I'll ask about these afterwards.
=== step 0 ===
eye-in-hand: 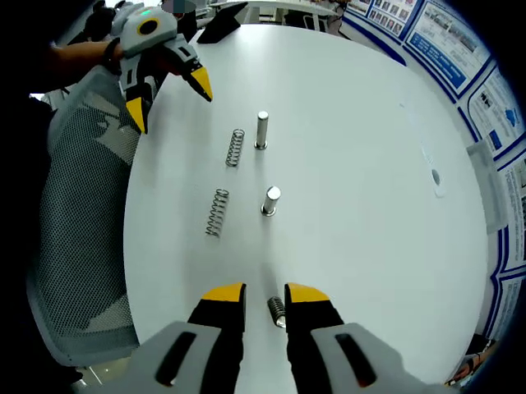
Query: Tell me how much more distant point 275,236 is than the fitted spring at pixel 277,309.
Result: Close to 2 inches.
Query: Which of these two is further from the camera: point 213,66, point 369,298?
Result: Point 213,66, by depth.
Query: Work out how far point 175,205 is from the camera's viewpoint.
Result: Somewhere near 8 inches.
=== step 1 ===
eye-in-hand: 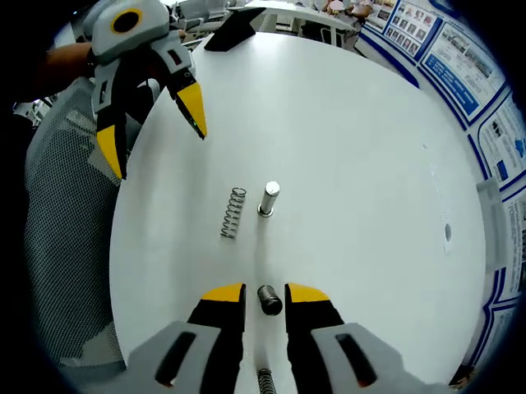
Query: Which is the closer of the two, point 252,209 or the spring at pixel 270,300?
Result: It's the spring at pixel 270,300.
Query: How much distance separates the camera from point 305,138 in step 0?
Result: 9 inches or so.
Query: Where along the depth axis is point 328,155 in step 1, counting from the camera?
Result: It's roughly 9 inches from the lens.
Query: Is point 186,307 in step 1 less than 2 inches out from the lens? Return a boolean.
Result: false
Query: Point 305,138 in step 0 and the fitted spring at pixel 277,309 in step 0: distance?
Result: My estimate is 9 inches.
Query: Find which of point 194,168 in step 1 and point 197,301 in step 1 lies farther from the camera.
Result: It's point 194,168 in step 1.
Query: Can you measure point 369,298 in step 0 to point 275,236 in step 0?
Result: approx 6 inches
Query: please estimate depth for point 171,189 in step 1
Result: The camera is 7 inches from point 171,189 in step 1.
